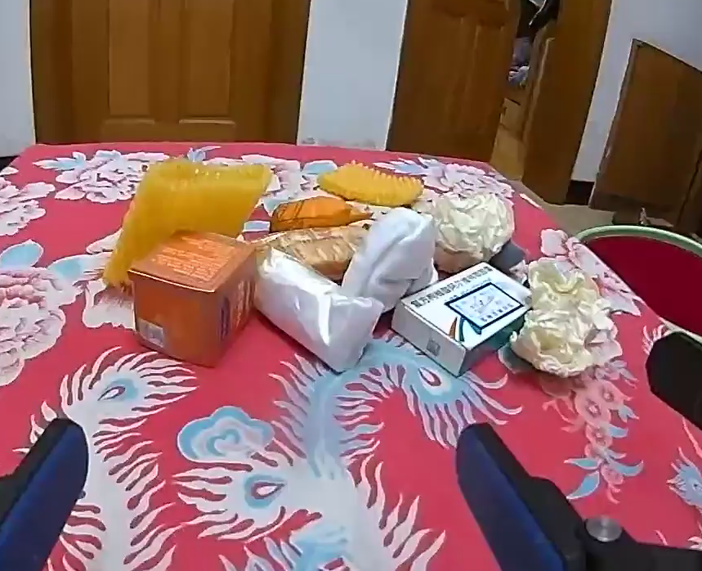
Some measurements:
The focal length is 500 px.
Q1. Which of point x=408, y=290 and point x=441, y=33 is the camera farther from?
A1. Point x=441, y=33.

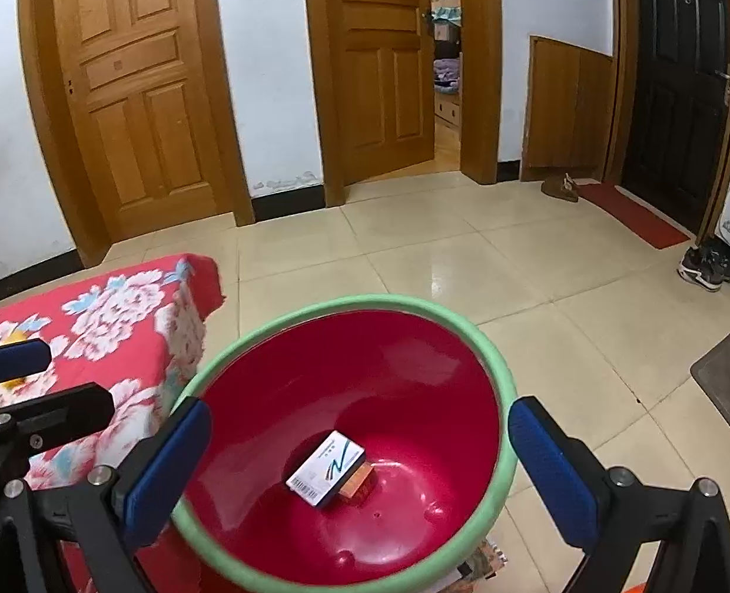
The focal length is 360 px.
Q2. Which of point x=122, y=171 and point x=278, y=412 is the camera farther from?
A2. Point x=122, y=171.

